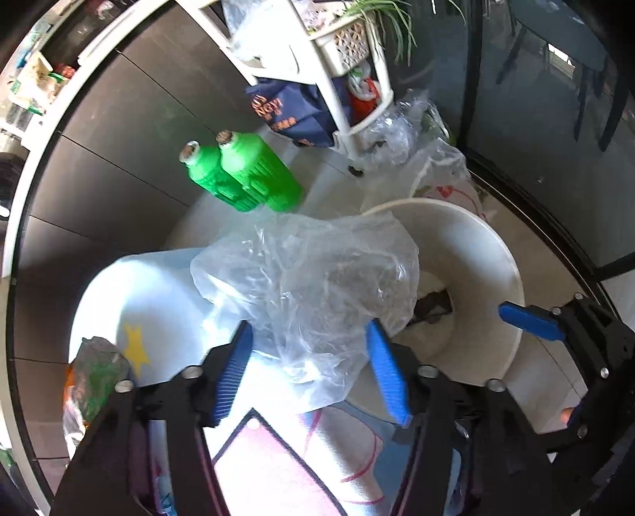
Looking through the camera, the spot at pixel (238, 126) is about 33.7 inches away.
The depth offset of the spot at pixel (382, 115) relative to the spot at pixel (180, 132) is -8.0 inches.
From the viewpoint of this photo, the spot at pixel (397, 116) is 18.2 inches away.
